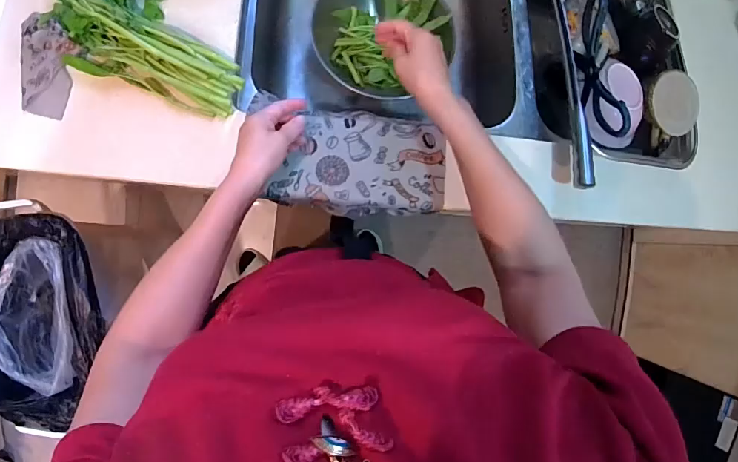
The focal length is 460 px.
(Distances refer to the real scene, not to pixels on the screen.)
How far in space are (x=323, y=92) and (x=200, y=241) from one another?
1.514ft

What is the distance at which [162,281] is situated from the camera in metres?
0.375

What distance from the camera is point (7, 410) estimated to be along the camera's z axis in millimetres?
575

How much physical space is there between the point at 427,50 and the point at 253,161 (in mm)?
221

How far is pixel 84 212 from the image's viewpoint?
128.5cm

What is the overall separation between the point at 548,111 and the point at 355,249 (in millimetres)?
548

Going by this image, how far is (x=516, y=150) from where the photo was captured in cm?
60.2

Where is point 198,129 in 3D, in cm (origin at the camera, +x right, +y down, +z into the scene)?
(-21.0, -12.6, 52.6)

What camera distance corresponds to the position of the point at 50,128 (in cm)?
49.7

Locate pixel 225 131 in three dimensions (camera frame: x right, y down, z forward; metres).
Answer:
(-0.176, -0.122, 0.530)

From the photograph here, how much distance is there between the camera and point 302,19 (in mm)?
739

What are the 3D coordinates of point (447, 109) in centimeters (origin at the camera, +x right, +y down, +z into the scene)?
(8.5, -12.1, 45.5)

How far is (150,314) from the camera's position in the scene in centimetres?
36.1

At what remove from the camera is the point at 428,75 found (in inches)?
18.01

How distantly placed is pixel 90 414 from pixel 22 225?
0.460 m

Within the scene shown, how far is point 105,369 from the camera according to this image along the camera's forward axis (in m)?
0.313
